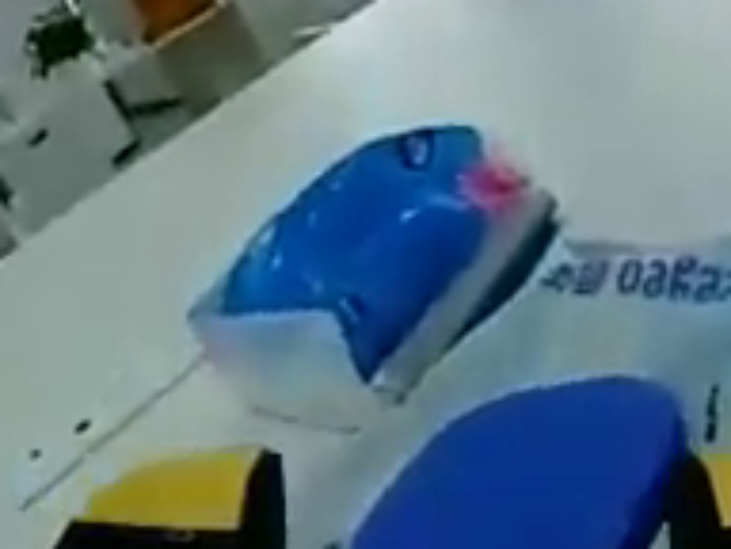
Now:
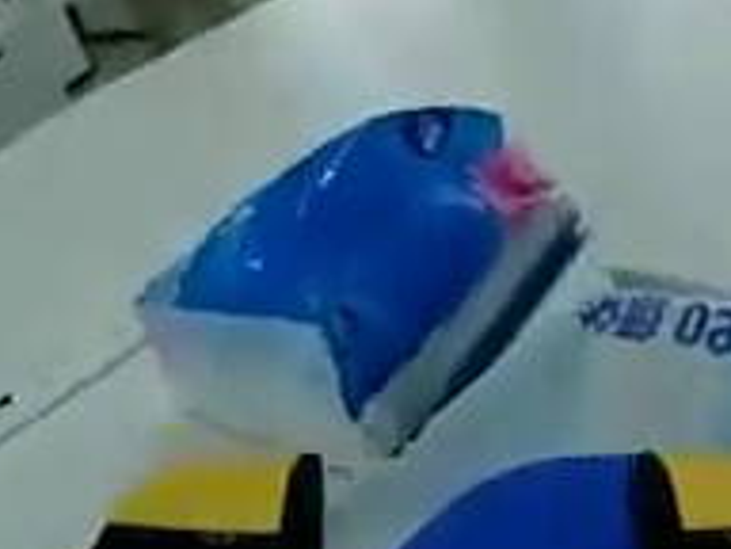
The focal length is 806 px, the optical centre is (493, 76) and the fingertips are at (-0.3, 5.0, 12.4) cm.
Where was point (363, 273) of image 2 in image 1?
[367, 267]
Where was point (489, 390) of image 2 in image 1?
[471, 346]
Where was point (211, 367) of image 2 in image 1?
[251, 360]
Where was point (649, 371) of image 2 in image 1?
[595, 317]
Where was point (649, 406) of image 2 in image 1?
[593, 344]
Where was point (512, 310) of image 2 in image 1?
[499, 283]
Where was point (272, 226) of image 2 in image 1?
[290, 238]
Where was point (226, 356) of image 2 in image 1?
[261, 348]
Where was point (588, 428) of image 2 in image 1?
[545, 366]
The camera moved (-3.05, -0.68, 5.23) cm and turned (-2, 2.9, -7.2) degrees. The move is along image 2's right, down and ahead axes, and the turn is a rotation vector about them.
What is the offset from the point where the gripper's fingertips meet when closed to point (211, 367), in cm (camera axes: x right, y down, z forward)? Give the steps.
Match in image 1: (251, 360)
Lens distortion: large, but it has little effect on this depth
With the camera's turn undone = (251, 360) rotated by (2, -2.9, 7.2) degrees = (176, 298)
Parallax in y = 298 − 367 = -69 px
Pixels from centre = 298 − 76 = 222 px
Depth = (focal length × move down − pixels from centre × move ahead) ÷ parallax = (806 × (-0.68) − 222 × 5.23) ÷ (-69) = (-548.08 − 1161.06) ÷ (-69) = -1709.14 ÷ (-69) = 24.8 cm
Right of the camera ≈ -9.5 cm
Down from the camera ≈ 9.8 cm
From the fingertips = (right, down, depth) − fingertips = (-9.5, 9.8, 24.8) − (-0.3, 5.0, 12.4) = (-9.2, 4.8, 12.4) cm
Between the fingers? no
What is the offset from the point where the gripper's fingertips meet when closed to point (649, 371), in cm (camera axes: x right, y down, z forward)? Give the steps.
Match in image 1: (595, 317)
Lens distortion: large, but it has little effect on this depth
With the camera's turn undone = (595, 317) rotated by (2, -2.9, 7.2) degrees = (524, 294)
Parallax in x = 524 − 649 = -125 px
Pixels from centre = 524 − 493 = 31 px
Depth = (focal length × move right − pixels from centre × move ahead) ÷ parallax = (806 × (-3.05) − 31 × 5.23) ÷ (-125) = (-2458.3 − 162.13) ÷ (-125) = -2620.43 ÷ (-125) = 21.0 cm
Right of the camera ≈ 4.3 cm
Down from the camera ≈ 8.2 cm
From the fingertips = (right, down, depth) − fingertips = (4.3, 8.2, 21.0) − (-0.3, 5.0, 12.4) = (4.6, 3.2, 8.6) cm
Between the fingers? no
